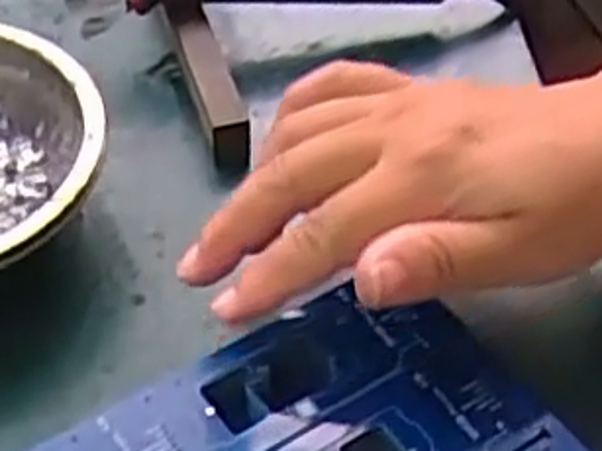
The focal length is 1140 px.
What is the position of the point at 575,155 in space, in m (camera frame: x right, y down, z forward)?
(0.077, -0.020, 0.324)

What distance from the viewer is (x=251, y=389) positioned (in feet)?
1.174

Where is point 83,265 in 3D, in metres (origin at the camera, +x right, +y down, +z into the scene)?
(-0.080, 0.015, 0.414)

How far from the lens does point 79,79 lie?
404 mm

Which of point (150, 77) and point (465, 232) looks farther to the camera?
point (150, 77)

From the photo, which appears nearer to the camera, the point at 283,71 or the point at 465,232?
the point at 465,232

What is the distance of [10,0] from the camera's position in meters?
0.490

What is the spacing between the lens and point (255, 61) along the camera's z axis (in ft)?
1.592

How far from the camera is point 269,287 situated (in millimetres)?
335

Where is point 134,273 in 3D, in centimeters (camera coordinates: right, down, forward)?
(-6.0, 1.7, 40.9)

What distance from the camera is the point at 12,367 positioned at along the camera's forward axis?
38.9 cm

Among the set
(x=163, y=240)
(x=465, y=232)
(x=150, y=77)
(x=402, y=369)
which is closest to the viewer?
(x=465, y=232)

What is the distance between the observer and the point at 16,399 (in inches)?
14.99

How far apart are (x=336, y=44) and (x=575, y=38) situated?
17.04 inches

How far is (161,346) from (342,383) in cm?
6.8

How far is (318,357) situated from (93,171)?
9.8 cm

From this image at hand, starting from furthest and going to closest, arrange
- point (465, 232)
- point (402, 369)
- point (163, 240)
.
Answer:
1. point (163, 240)
2. point (402, 369)
3. point (465, 232)

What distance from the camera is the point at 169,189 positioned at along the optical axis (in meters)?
0.435

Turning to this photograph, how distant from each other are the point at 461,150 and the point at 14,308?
0.173m

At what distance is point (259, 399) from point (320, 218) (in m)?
0.064

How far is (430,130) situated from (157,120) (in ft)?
0.527

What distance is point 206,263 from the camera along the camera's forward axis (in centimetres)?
35.7

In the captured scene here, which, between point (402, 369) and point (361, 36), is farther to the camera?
point (361, 36)
